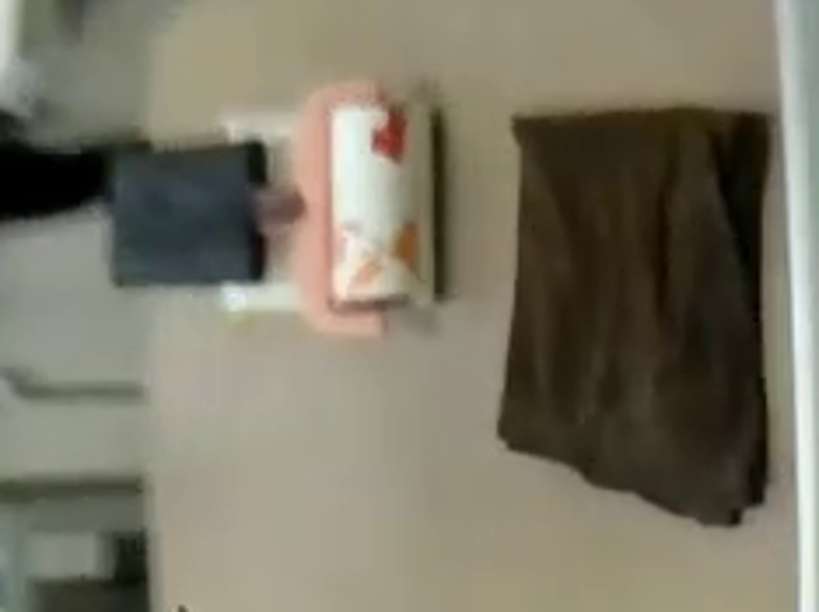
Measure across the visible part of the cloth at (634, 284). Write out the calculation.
Real size ≈ 16.4 cm
Edge pixels: (632, 494), (636, 109)
Apparent size = √((636 - 632)² + (494 - 109)²) = 385 px
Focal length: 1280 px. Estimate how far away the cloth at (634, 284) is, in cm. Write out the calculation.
Depth = focal length × real size / apparent size = 1280 × 16.4 / 385 = 54.5 cm
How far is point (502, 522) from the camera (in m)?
0.63
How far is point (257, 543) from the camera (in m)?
0.87
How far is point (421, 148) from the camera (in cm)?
68.3
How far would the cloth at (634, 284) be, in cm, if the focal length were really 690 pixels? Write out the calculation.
Depth = focal length × real size / apparent size = 690 × 16.4 / 385 = 29.4 cm
